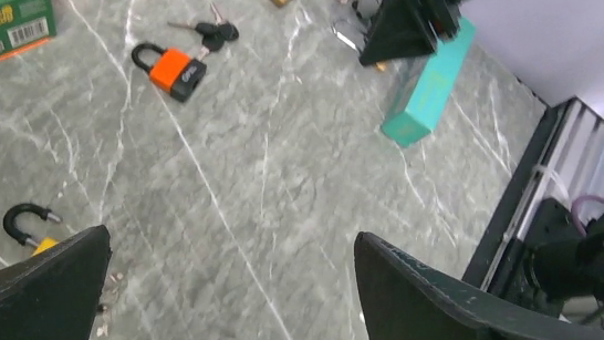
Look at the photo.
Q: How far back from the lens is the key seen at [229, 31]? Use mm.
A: Its depth is about 476 millimeters.
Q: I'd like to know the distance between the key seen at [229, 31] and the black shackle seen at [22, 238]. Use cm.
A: Estimated: 29.7 centimeters.
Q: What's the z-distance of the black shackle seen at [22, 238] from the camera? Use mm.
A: Maybe 345 millimeters.
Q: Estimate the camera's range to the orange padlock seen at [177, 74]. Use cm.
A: Estimated at 42.2 centimeters.
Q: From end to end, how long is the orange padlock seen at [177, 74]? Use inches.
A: Probably 3.0 inches.
